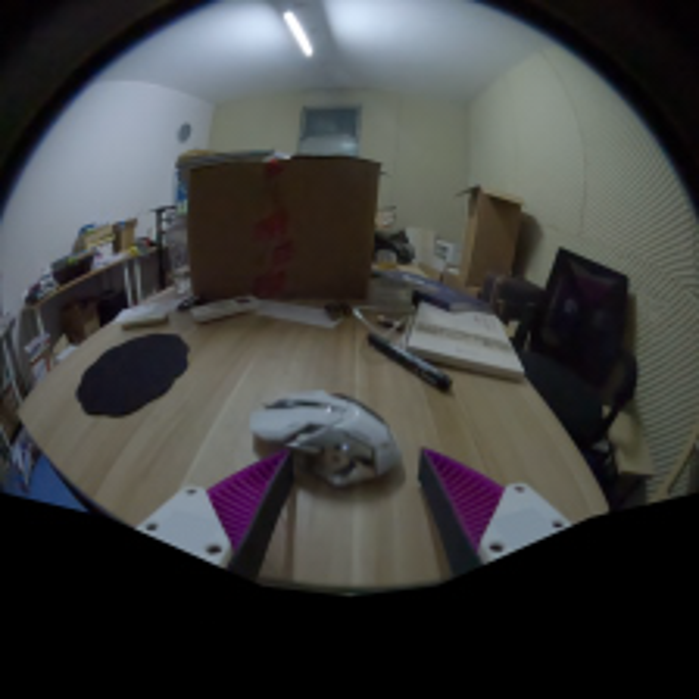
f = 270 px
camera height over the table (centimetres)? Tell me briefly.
The camera is 17.6 centimeters above the table.
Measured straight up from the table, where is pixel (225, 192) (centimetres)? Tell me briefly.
Relative to the table, the height of pixel (225, 192) is 24.1 centimeters.
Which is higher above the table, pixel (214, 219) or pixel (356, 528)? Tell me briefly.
Of pixel (214, 219) and pixel (356, 528), pixel (214, 219) is higher.
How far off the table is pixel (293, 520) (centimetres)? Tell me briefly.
Relative to the table, the height of pixel (293, 520) is 0.0 centimeters.
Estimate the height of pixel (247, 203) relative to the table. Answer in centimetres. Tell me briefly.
Relative to the table, the height of pixel (247, 203) is 21.1 centimeters.
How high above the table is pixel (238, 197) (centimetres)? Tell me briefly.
Measured up from the table, pixel (238, 197) is at 22.5 centimeters.
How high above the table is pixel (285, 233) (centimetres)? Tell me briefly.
Measured up from the table, pixel (285, 233) is at 14.3 centimeters.
